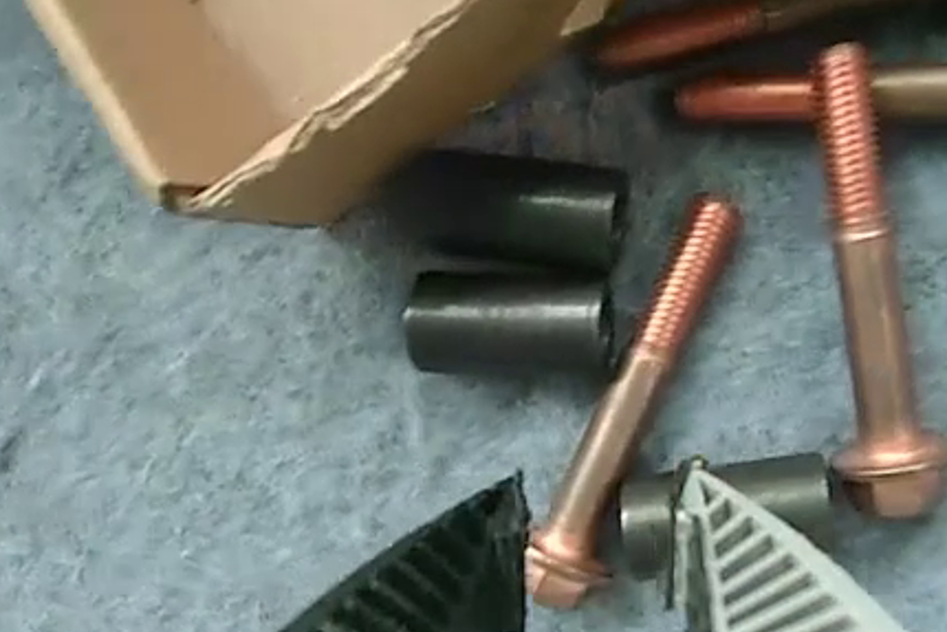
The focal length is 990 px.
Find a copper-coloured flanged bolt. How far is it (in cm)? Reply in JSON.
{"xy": [641, 368], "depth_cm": 16.9}
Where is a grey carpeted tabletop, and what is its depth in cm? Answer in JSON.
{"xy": [80, 393], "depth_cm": 20.1}
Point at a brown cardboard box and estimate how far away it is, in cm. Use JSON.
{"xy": [212, 20], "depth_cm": 19.1}
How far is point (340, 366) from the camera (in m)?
0.19
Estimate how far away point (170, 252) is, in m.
0.20
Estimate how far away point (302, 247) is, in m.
0.19
